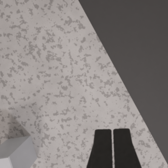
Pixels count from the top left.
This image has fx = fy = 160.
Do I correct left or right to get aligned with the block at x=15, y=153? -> left
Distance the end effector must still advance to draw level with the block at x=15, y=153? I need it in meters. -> about 0.096m
